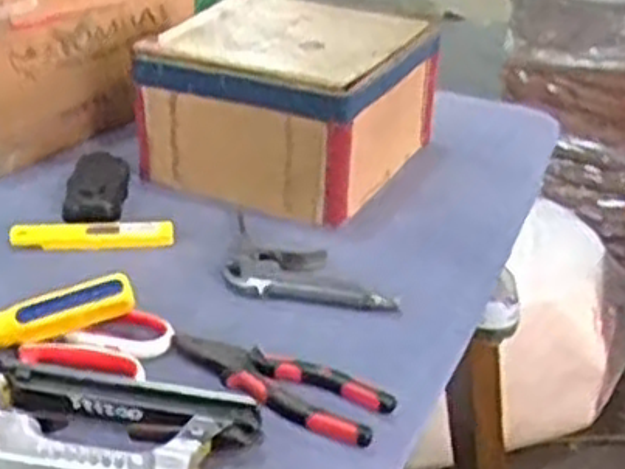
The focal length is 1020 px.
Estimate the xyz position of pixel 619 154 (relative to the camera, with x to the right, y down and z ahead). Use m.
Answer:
(0.559, -0.146, 1.910)

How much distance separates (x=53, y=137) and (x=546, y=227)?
40.17 inches

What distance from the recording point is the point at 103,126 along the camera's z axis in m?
1.039

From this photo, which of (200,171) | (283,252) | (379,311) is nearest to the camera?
(379,311)

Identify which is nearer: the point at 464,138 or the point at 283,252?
the point at 283,252

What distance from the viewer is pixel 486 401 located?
4.056 feet

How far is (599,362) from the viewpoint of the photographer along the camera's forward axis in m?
1.756

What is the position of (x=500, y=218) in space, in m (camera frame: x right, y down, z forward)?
(0.179, -0.016, 0.994)

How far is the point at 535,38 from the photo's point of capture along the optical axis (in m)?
2.037

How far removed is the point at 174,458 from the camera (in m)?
0.565

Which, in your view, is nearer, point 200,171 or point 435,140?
point 200,171

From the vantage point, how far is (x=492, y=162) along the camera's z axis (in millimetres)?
1052

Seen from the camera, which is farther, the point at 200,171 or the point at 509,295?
the point at 509,295

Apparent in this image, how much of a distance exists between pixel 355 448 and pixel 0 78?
0.498m

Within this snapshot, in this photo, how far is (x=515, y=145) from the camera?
1.074 m

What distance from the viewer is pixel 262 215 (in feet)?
2.901

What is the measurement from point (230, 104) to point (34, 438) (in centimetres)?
39.9

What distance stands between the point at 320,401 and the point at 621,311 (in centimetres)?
137.4

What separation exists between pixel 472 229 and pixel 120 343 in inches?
14.83

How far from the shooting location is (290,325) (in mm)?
753

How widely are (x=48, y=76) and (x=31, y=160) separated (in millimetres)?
82

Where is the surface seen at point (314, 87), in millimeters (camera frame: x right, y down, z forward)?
(1, -119, 833)

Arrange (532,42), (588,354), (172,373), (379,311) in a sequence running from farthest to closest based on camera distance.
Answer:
(532,42) → (588,354) → (379,311) → (172,373)
